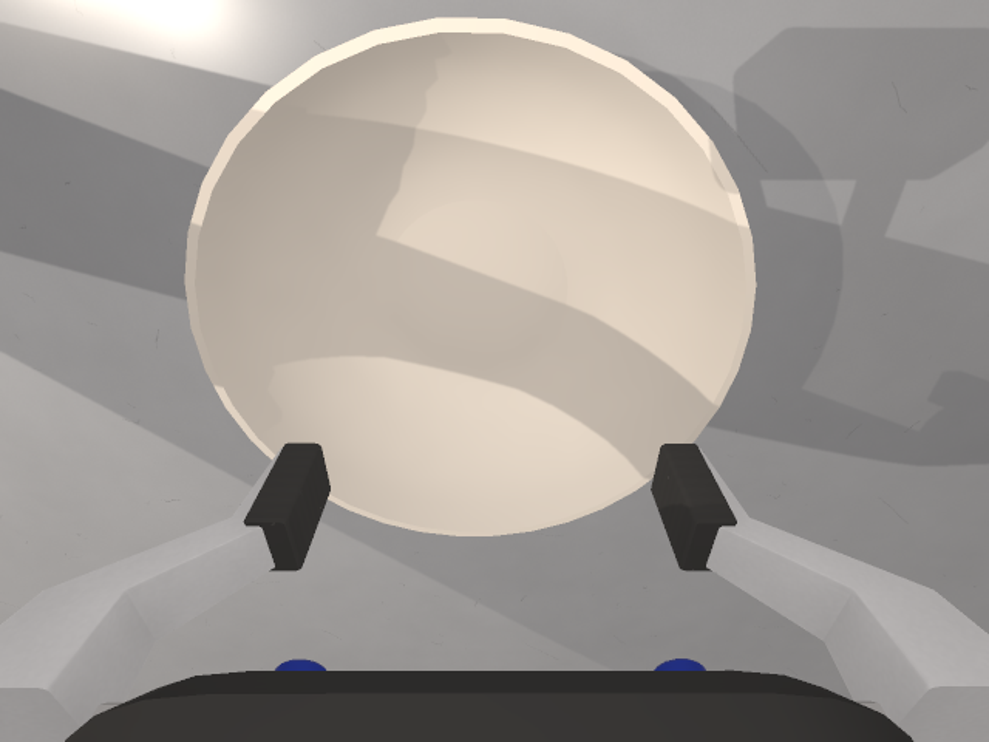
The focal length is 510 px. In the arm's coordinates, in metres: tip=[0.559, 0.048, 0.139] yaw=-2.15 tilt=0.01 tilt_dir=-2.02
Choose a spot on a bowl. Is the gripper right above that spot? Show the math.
Bowl: at (470, 274)
Going straight down, the gripper lands at: (487, 254)
Offset right in the image ≈ -0.007 m
Offset up in the image ≈ -0.009 m
Image right, in the arm's axes = (cos(yaw), sin(yaw)) = (cos(-2.15), sin(-2.15)) = (-0.547, -0.837)
Image up, in the arm's axes = (-sin(yaw), cos(yaw)) = (0.837, -0.547)
Move = offset right × image right + offset up × image up = -0.007 × (-0.547, -0.837) + (-0.009) × (0.837, -0.547) = (-0.004, 0.011) m
Goal = tip + move = (0.559, 0.048) + (-0.004, 0.011) = (0.555, 0.059) m
Length of the move = √((-0.004)² + 0.011²) = 0.012 m
Lined up (within 0.02 m)? 0.012 < 0.02, so yes
